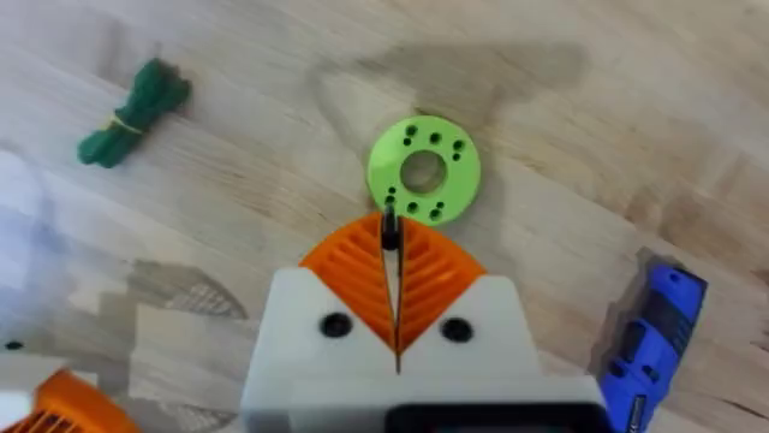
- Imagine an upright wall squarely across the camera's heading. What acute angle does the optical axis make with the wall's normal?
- ~74 deg
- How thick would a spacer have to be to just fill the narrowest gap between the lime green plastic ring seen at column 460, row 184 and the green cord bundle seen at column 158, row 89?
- ~14.6 cm
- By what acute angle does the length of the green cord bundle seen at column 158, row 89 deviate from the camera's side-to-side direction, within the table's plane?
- ~42 deg
